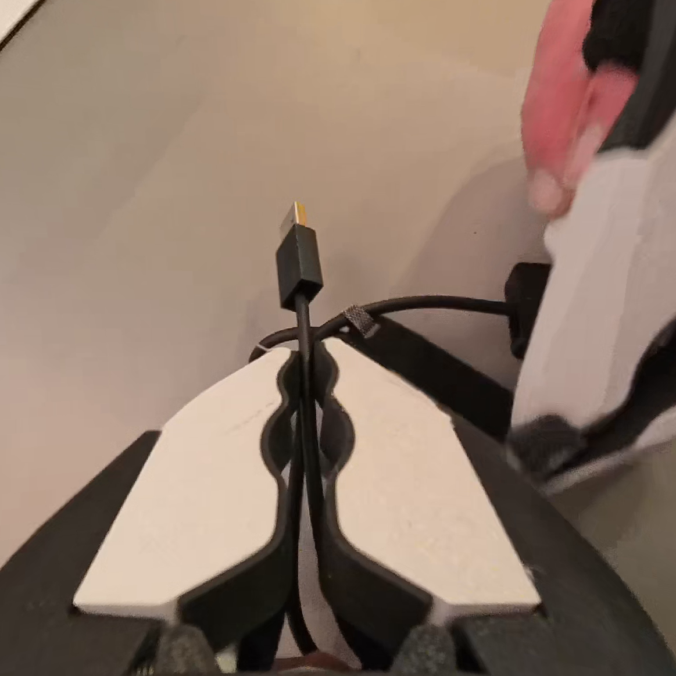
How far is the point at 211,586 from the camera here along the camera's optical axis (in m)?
0.06

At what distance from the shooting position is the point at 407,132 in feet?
0.69

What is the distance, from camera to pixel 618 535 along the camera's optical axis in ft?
0.49

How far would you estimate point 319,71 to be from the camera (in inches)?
8.96

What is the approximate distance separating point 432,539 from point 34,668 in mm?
55

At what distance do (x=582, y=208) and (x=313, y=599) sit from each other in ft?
0.44

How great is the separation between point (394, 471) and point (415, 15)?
0.750 feet

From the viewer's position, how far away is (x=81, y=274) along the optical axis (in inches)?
7.80

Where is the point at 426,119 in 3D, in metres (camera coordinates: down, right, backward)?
(-0.090, 0.037, -0.214)

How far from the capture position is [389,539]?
6.9 centimetres

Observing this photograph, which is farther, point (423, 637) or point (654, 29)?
point (654, 29)

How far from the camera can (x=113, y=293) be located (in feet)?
0.64

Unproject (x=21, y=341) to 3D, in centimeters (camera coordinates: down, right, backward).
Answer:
(0.3, -13.2, -18.8)

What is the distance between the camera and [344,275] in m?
0.19

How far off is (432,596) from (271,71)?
0.23 meters

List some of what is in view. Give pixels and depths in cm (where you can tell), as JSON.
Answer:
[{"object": "black strap", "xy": [440, 369], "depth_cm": 17.2}, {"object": "black USB cable", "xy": [303, 433]}]
